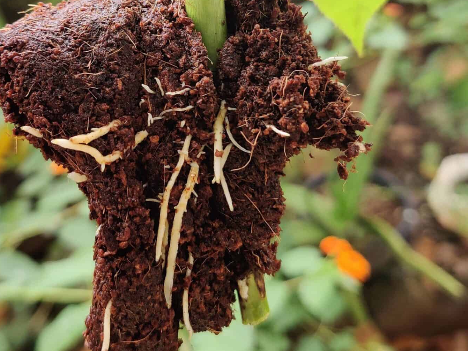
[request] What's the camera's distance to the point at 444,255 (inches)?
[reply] 22.0 inches.
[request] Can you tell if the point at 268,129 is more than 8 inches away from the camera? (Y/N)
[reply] N.
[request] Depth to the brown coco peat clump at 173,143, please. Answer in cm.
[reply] 14.4 centimetres.
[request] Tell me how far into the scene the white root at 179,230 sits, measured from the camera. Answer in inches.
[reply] 5.6 inches.
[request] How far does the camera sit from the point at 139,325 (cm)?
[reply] 14.5 centimetres.
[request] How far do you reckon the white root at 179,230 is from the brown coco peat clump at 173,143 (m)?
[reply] 0.018 metres.
